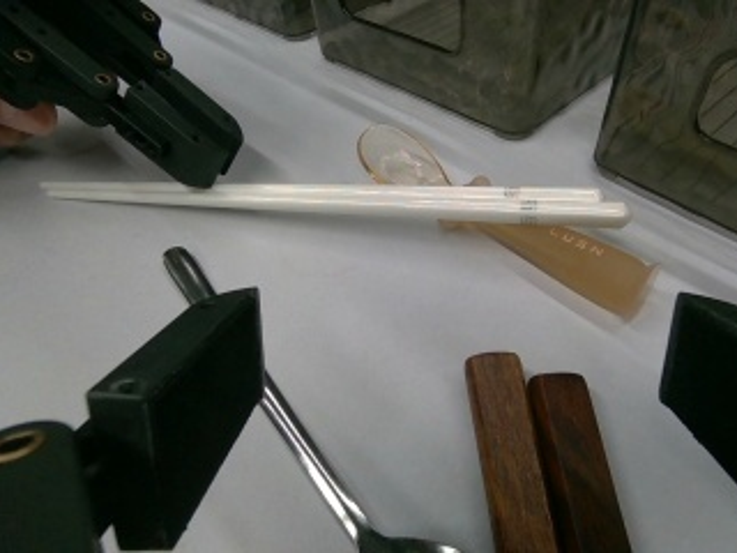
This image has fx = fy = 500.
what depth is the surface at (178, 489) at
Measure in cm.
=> It's roughly 6.9cm from the lens.
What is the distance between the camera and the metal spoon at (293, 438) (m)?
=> About 0.145m from the camera.
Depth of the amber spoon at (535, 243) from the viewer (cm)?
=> About 17.0cm.
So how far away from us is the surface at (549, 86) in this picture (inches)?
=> About 8.5in from the camera.
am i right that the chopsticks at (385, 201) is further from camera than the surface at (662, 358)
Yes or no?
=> yes
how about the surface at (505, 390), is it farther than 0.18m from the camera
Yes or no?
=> no
